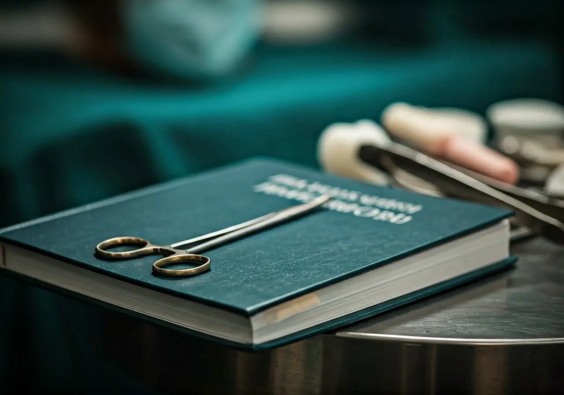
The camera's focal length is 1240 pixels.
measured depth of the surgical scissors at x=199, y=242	72.3 cm
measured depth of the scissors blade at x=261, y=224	74.3 cm
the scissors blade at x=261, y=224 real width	0.7 cm
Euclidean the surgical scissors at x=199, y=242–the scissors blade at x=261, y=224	4.2 cm
